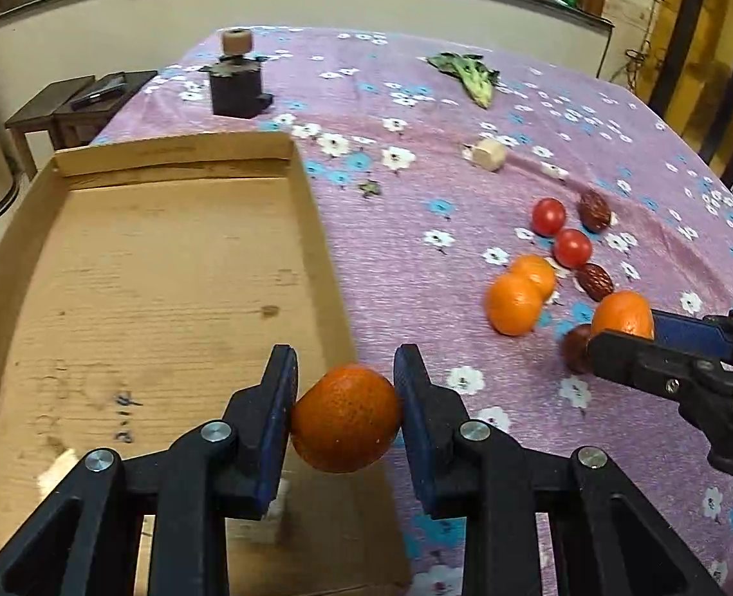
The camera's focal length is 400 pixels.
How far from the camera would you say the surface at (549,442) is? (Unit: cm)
The depth is 19.0 cm.
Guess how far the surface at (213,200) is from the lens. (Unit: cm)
The depth is 27.4 cm.
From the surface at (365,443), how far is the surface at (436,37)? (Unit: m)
It comes to 1.429 m.
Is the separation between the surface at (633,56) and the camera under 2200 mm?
Yes.
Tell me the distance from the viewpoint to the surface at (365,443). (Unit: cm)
10.1 cm from the camera.
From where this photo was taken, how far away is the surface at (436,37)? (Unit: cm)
It's roughly 115.4 cm from the lens.
